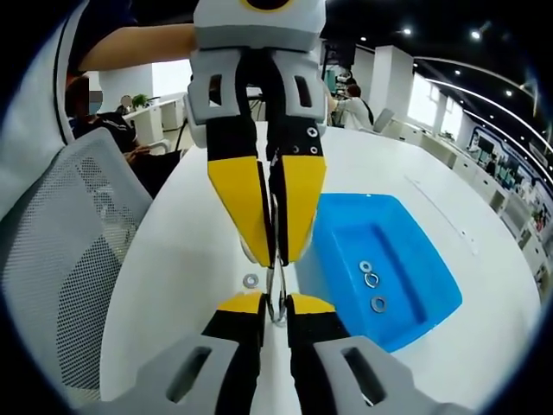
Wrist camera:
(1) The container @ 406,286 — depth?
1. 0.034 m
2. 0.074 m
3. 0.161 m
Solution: 3. 0.161 m
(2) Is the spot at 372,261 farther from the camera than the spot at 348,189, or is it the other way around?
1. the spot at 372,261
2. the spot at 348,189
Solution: 2. the spot at 348,189
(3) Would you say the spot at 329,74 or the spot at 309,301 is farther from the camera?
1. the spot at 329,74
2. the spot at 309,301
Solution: 1. the spot at 329,74
